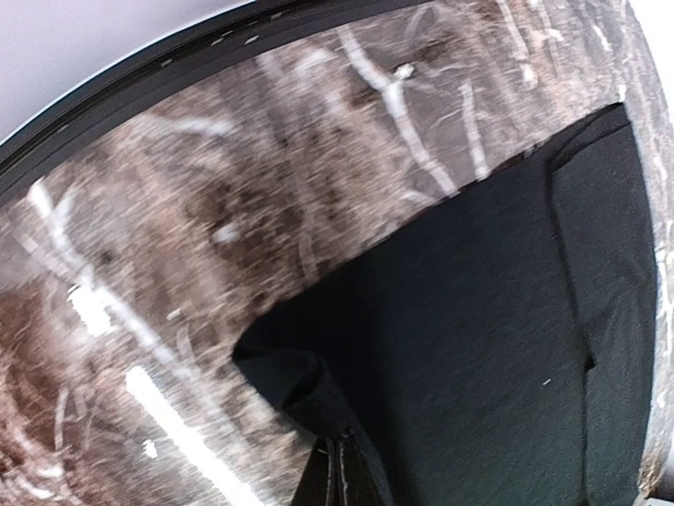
Q1. Need depth of point (231,421) from the camera. Report lengths in mm. Just the number.
A1. 159

Q2. Give an estimate of the distance between point (241,435) and point (231,421). Report lengths in mm. Just the number.
A2. 10

Q3. quick q: point (241,435) farther from cam than point (146,167)? True or false?
A3. True

